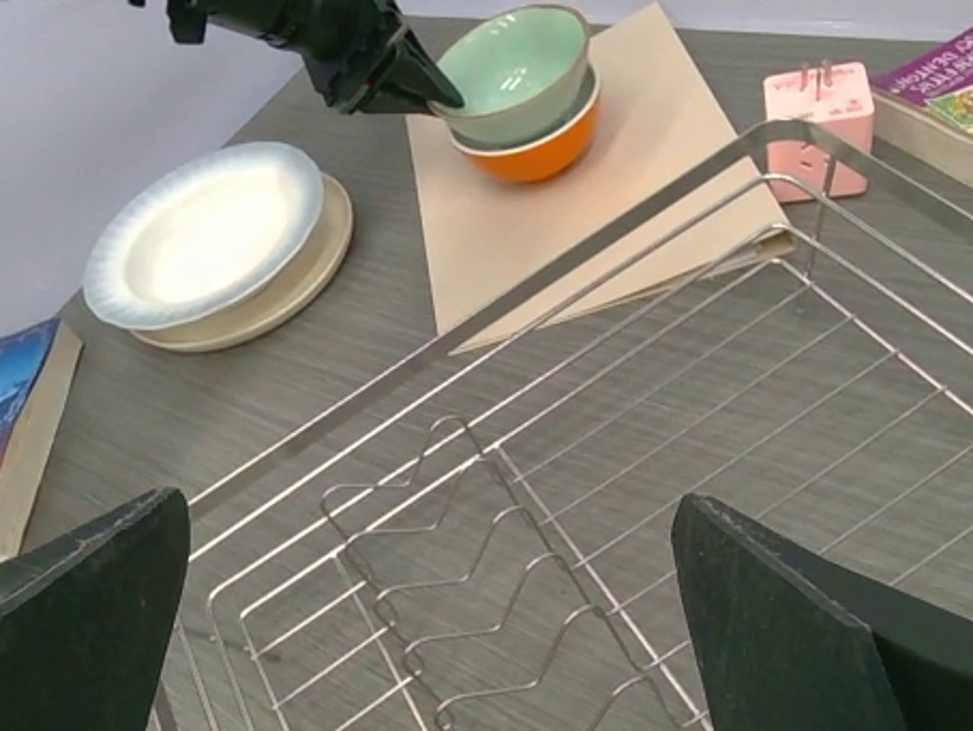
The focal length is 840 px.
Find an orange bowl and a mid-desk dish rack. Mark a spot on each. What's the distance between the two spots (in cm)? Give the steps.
Orange bowl: at (532, 161), depth ≈ 59.6 cm
Mid-desk dish rack: at (436, 723), depth ≈ 41.4 cm
Offset in the image plane ≈ 33.9 cm
Depth offset = 59.6 − 41.4 = 18.2 cm
Distance = √(offset in the image plane² + depth offset²) = √(33.9² + 18.2²) = 38.5 cm
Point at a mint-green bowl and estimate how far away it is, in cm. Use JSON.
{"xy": [517, 69], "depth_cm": 61.4}
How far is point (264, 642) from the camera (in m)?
0.474
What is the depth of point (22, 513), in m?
0.588
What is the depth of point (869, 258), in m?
0.504
